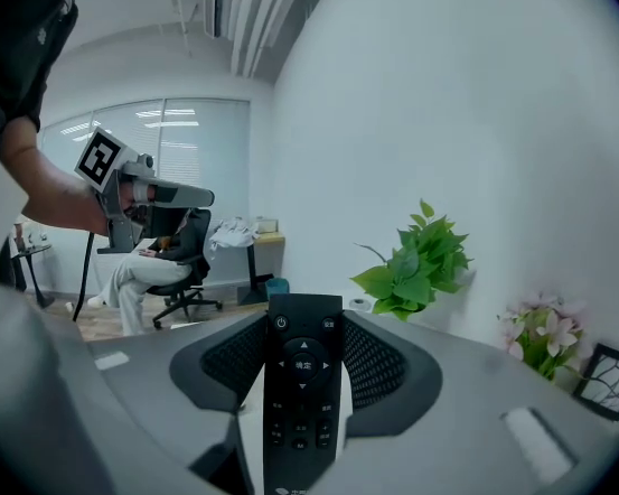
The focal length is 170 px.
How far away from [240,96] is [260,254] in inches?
80.79

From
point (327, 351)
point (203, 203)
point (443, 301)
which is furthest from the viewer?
point (443, 301)

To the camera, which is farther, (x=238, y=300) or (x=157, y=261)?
(x=238, y=300)

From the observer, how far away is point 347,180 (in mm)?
660

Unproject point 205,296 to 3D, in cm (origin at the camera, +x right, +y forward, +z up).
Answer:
(-123.4, 181.1, -60.2)

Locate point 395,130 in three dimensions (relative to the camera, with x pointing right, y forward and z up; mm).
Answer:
(265, 407, 350)

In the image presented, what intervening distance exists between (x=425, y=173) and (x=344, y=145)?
40.8cm

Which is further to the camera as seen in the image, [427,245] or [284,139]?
[284,139]

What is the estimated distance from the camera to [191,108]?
4.465 feet

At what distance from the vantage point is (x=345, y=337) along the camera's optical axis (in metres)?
0.102

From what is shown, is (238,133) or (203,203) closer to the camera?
(203,203)

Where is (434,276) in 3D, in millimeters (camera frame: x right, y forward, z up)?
(243, 285, -60)

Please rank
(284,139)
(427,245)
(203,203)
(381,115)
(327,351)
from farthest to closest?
1. (284,139)
2. (381,115)
3. (427,245)
4. (203,203)
5. (327,351)

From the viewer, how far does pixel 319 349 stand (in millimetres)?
100

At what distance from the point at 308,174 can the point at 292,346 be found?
1.025 meters

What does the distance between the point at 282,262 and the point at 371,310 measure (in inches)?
54.35

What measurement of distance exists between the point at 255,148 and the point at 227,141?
0.355 m

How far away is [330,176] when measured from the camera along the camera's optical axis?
2.510 ft

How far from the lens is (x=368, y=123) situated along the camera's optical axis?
19.40 inches

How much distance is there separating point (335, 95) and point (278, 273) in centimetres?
181.7

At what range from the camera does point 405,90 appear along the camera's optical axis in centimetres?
32.9

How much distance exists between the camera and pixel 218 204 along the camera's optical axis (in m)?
1.851

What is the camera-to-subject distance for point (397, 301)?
0.292 meters
